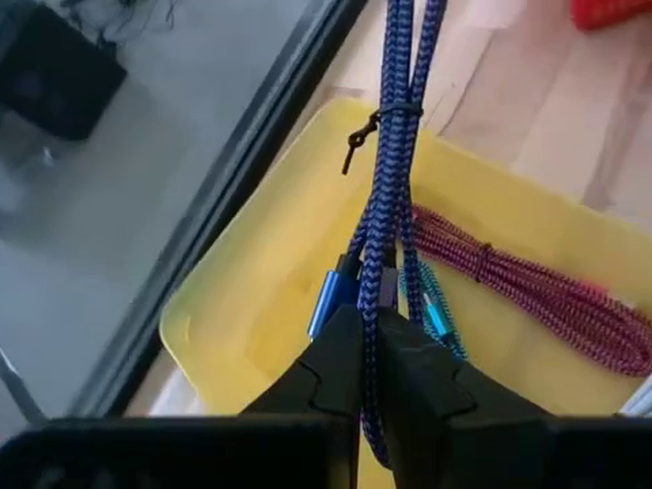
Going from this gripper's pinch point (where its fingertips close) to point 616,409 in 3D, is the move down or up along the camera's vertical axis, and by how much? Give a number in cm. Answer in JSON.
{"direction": "down", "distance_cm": 6.2}

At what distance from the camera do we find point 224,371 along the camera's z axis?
0.317 metres

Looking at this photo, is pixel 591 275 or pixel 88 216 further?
pixel 88 216

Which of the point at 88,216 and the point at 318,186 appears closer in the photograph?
the point at 318,186

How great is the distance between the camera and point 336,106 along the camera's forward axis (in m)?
0.363

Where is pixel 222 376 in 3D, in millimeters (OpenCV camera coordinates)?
(-75, 96, 316)

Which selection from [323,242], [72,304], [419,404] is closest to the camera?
[419,404]

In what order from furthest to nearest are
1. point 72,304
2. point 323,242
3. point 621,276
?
point 72,304, point 323,242, point 621,276

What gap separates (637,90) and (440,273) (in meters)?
0.159

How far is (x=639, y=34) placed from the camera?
0.270 m

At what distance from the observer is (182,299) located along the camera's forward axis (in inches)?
12.95

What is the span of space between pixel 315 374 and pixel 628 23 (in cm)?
32.5

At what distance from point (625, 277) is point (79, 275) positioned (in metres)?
2.156

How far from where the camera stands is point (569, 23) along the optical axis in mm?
294

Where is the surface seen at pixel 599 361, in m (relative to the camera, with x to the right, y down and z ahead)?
(0.137, 0.059, 0.217)

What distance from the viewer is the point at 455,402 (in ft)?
0.199

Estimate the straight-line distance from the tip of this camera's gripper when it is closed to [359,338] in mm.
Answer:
24

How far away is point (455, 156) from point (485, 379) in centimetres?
24.3

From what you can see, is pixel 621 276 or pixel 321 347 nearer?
pixel 321 347

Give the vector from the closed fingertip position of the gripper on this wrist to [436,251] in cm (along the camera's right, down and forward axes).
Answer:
(5.8, -1.6, 16.1)

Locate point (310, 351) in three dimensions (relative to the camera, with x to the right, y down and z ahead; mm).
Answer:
(-3, 19, 79)

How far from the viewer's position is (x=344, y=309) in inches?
4.06

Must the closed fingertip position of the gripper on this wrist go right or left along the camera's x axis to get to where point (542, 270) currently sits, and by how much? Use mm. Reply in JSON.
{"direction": "right", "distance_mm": 105}

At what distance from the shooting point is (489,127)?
11.57 inches

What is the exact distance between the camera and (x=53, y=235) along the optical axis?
2199 mm

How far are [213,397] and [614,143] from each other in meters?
0.304

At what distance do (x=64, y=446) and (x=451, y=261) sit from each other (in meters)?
0.249
